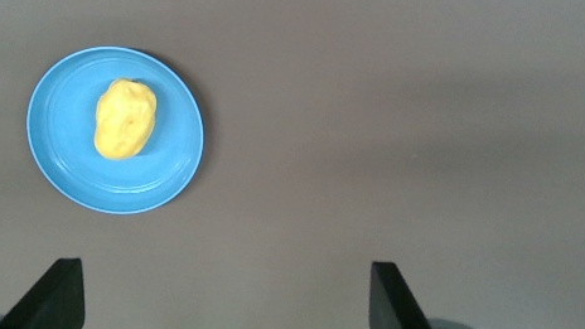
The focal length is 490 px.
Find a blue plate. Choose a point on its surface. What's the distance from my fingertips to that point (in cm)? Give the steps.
Where the fingertips would meet: pixel (232, 271), depth ≈ 16.4 cm
Blue plate: pixel (133, 185), depth ≈ 57.7 cm
Forward = object depth − fingertip depth = 57.7 − 16.4 = 41.3 cm
Right of the fingertips ≈ -14.4 cm
Down from the fingertips ≈ 4.9 cm
Total distance = √(forward² + right² + down²) = √(41.3² + (-14.4)² + 4.9²) = 44.0 cm
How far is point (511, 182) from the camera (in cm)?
58.0
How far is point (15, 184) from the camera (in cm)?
58.4
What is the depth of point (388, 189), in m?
0.583
